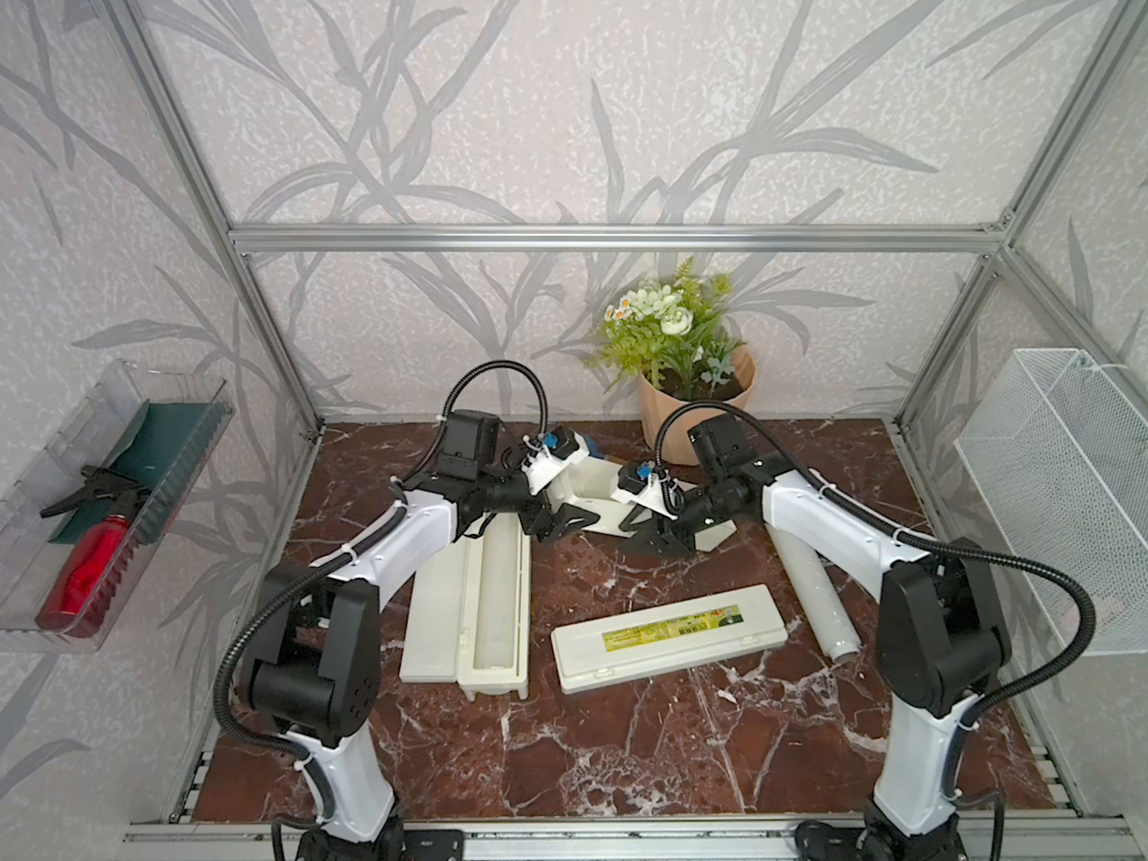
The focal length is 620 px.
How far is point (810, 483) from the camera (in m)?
0.658
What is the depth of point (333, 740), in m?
0.502
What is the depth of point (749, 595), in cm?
95.4
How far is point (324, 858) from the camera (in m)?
0.685
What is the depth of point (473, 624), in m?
0.876
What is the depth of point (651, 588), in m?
0.997
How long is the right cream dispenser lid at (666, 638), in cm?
34.4
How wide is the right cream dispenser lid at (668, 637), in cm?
9.1
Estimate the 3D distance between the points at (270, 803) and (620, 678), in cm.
48.1
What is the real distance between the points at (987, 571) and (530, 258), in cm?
77.6
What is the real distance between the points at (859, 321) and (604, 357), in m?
0.465
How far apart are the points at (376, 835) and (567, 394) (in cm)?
81.3
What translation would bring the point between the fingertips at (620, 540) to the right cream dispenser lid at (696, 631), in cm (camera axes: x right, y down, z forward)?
11.3, 13.8, 3.6
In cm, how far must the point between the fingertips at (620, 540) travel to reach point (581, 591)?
16.0
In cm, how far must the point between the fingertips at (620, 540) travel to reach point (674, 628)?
16.0
